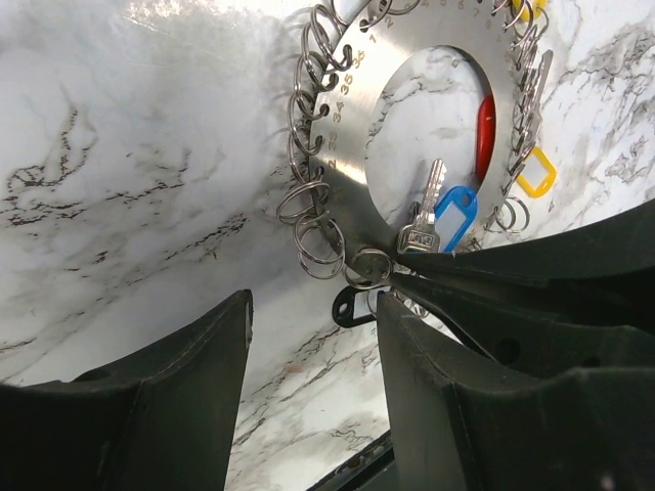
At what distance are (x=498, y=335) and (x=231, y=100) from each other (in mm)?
112

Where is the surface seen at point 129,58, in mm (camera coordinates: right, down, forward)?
(-56, -54, 111)

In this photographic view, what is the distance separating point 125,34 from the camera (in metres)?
0.11

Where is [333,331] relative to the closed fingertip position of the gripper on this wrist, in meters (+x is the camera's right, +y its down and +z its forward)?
(0.008, 0.021, 0.049)

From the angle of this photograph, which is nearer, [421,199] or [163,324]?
[163,324]

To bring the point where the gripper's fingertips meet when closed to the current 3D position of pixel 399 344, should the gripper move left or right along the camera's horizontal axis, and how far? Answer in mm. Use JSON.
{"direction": "right", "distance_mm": 24}

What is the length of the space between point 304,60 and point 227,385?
11.1 centimetres

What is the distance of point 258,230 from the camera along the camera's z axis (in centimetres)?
15.4

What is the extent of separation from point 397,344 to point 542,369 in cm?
3.6

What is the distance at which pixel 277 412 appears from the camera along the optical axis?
194 millimetres

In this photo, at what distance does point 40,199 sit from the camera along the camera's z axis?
110 millimetres

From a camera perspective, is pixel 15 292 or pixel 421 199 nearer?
pixel 15 292

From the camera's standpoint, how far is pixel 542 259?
0.12 m

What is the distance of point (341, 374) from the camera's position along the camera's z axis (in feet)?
0.70

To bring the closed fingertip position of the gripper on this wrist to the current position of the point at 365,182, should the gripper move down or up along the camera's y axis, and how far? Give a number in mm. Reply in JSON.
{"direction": "up", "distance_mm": 48}

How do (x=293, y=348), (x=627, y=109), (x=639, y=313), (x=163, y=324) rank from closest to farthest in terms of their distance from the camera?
1. (x=639, y=313)
2. (x=163, y=324)
3. (x=293, y=348)
4. (x=627, y=109)

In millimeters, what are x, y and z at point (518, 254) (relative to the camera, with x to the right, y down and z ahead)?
(61, 1, 130)

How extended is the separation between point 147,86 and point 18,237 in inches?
2.20

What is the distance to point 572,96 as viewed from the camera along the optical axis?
0.26 meters

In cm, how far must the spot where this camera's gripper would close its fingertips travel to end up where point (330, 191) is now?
4.5

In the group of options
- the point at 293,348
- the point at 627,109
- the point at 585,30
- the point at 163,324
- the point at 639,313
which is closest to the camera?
the point at 639,313

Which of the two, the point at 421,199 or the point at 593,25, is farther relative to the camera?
the point at 593,25

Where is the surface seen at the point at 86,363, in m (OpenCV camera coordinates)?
(-0.082, 0.038, 0.133)

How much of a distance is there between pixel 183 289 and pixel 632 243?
134 millimetres

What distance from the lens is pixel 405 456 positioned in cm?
9.4

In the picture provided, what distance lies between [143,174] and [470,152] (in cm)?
16.3

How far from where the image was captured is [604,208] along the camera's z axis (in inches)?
13.74
